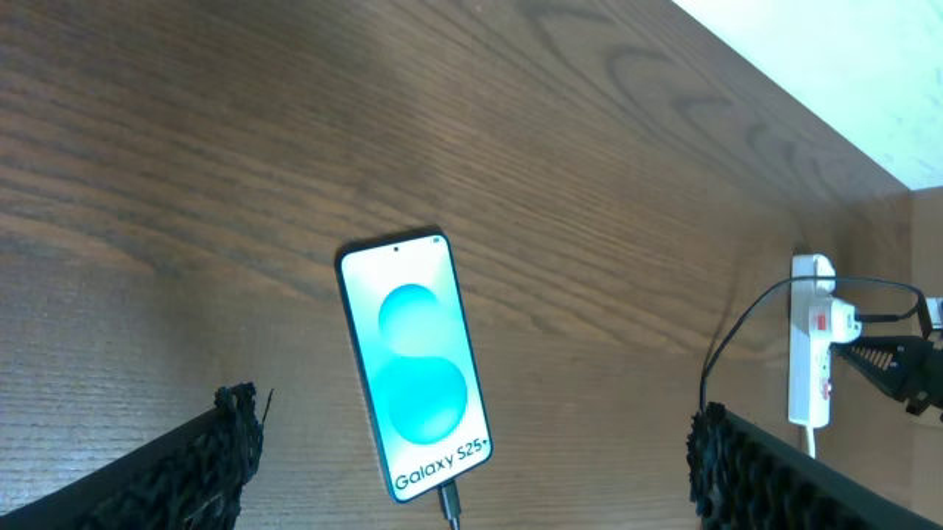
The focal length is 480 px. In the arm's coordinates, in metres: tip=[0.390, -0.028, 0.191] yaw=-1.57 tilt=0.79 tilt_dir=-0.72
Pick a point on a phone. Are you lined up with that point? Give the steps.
Phone: at (398, 278)
Spot straight below the gripper: (268, 358)
Offset right in the image ≈ 0.070 m
Offset up in the image ≈ 0.047 m
Image right, in the arm's axes = (cos(yaw), sin(yaw)) = (cos(-1.57), sin(-1.57)) = (0.001, -1.000)
Image up, in the arm's axes = (-sin(yaw), cos(yaw)) = (1.000, 0.001)
Move = offset right · image right + offset up · image up = 0.070 · (0.001, -1.000) + 0.047 · (1.000, 0.001) = (0.047, -0.070) m
Target = tip + move = (0.390, -0.028) + (0.047, -0.070) = (0.437, -0.098) m
Distance to move = √(0.047² + (-0.070)²) = 0.084 m
Lined up (within 0.02 m)? 0.084 ≥ 0.02, so no
